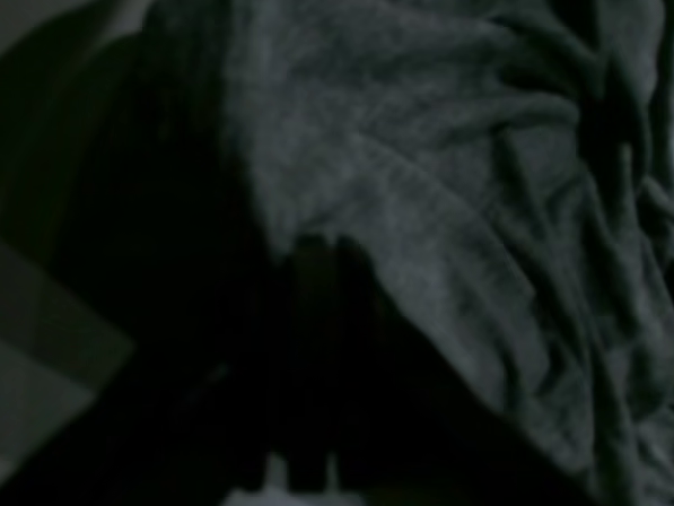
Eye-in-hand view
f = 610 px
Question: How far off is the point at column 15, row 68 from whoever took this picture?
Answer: 129 millimetres

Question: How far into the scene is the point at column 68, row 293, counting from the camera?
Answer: 140 millimetres

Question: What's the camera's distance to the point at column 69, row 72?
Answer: 137 millimetres

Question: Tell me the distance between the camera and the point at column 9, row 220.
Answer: 130 millimetres

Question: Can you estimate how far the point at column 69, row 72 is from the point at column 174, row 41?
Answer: 25 millimetres

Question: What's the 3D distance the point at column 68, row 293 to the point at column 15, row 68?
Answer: 50 millimetres

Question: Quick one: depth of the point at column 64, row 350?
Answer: 140 millimetres

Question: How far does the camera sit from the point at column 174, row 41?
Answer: 145 millimetres

